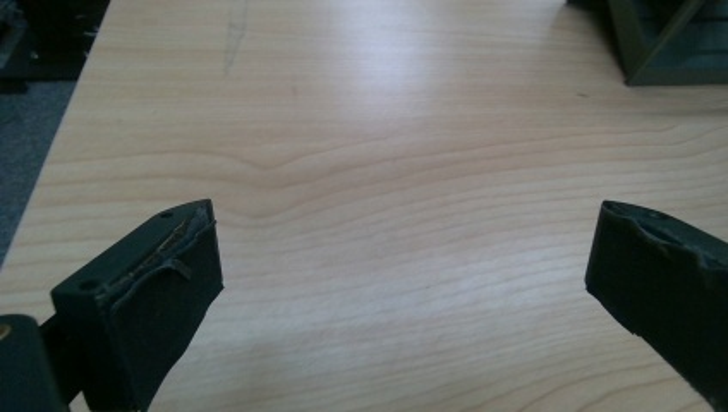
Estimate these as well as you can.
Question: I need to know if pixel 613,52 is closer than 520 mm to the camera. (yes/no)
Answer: yes

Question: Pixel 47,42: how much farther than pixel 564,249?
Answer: 956 mm

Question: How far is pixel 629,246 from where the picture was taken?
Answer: 78 mm

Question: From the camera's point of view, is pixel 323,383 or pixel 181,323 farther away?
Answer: pixel 323,383

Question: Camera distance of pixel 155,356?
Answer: 67 mm

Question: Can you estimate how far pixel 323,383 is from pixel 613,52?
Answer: 263 mm

